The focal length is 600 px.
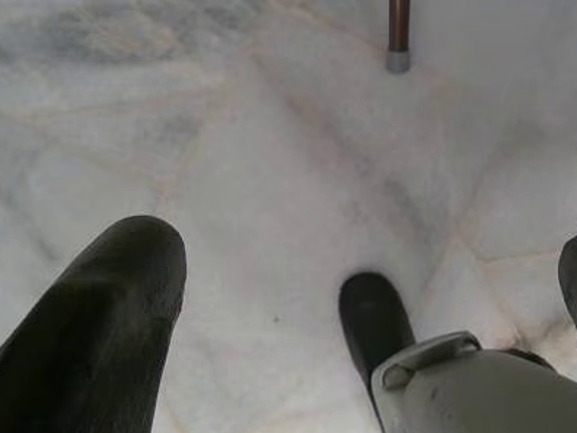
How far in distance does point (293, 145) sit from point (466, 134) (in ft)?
0.58

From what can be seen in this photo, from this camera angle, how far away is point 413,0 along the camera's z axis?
1.975 feet

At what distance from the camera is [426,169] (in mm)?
600

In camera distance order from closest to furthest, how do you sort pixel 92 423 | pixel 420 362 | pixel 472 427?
pixel 92 423 → pixel 472 427 → pixel 420 362

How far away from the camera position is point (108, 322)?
0.240 feet

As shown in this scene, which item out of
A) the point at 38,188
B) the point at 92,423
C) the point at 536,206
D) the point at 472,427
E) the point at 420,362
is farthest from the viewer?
the point at 38,188

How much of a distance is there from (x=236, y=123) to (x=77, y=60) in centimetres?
18.3

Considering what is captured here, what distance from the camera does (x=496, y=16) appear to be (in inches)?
23.38

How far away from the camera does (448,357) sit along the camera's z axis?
317mm

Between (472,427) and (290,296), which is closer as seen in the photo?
(472,427)

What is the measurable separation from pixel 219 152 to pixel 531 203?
0.32 m

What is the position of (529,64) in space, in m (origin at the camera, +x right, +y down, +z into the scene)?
(0.246, -0.155, 0.590)

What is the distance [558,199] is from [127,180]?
0.45 m

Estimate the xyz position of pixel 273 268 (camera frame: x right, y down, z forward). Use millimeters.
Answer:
(-14, 54, 618)

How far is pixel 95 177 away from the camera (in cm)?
64.3

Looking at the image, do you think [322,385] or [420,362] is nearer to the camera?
[420,362]

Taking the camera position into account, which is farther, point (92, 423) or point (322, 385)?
point (322, 385)

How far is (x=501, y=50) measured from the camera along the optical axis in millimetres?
593

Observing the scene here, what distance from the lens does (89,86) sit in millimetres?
644

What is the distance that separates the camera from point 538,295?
0.58 meters

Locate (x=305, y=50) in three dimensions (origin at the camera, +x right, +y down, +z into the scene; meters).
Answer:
(0.018, -0.170, 0.614)

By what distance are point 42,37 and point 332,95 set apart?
314mm

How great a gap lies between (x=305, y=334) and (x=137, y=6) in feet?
1.26
